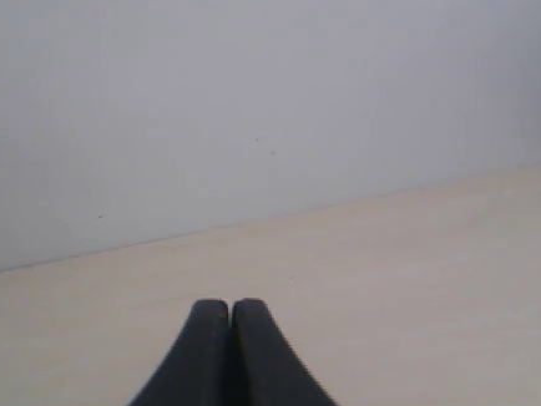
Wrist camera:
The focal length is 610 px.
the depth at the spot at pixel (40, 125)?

0.69 m

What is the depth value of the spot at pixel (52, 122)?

0.69 m

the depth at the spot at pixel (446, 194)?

0.73 m

